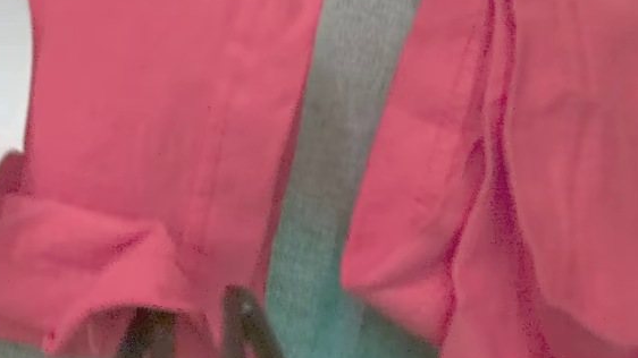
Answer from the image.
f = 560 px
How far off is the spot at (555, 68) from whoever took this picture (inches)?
approximately 4.8 inches
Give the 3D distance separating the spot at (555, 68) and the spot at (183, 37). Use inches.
approximately 2.9 inches
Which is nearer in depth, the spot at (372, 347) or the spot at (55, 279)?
the spot at (55, 279)
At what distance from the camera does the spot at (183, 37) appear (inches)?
approximately 5.0 inches
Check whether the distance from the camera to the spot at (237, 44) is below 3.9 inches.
no
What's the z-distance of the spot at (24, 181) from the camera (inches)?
approximately 4.5 inches
